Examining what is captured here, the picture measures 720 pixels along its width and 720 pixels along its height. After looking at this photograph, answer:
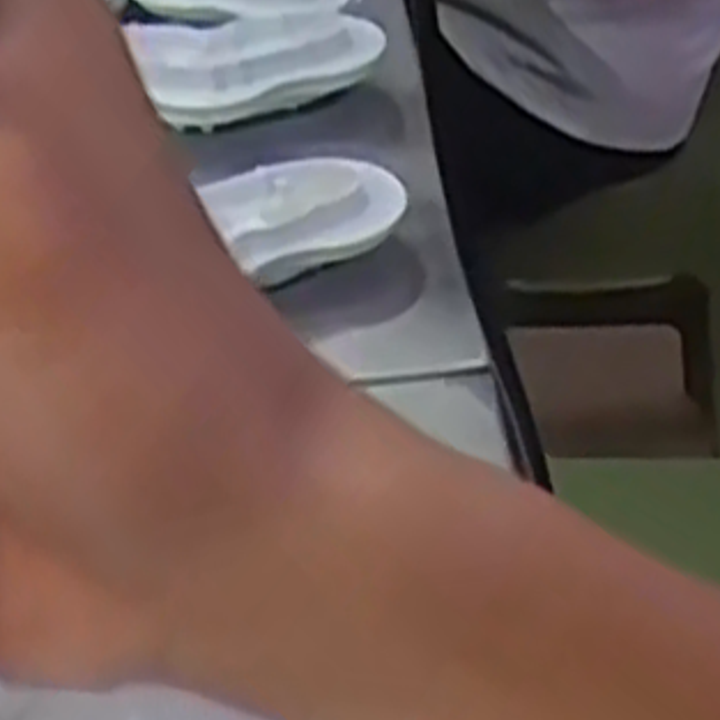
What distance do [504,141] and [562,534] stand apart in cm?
98.1

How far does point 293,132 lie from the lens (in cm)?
71.3

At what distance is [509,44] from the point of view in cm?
115.5

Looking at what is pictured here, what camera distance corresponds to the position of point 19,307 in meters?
0.186

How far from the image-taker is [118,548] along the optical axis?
0.685 ft

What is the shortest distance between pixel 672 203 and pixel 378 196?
699 mm

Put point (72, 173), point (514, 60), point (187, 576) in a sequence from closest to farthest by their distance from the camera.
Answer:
point (72, 173) → point (187, 576) → point (514, 60)

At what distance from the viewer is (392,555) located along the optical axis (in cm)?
22.4

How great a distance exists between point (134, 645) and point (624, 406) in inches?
63.46

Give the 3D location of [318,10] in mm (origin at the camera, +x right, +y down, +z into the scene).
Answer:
(-18, -163, 734)

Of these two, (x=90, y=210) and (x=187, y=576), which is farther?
(x=187, y=576)

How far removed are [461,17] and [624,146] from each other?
15.9 cm

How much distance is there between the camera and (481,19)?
115.8 cm

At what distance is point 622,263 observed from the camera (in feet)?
4.156

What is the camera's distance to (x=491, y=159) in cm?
122.3

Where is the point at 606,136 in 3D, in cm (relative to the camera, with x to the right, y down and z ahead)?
(19.1, -17.2, 116.7)

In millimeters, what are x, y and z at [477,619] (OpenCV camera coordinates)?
(18, 41, 235)

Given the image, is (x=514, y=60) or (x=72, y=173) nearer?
(x=72, y=173)

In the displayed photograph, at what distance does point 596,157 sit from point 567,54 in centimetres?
8.6

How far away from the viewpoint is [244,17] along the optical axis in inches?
29.68

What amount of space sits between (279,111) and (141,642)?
1.690 feet

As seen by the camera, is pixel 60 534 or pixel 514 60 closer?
pixel 60 534

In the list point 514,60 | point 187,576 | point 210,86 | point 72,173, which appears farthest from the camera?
point 514,60
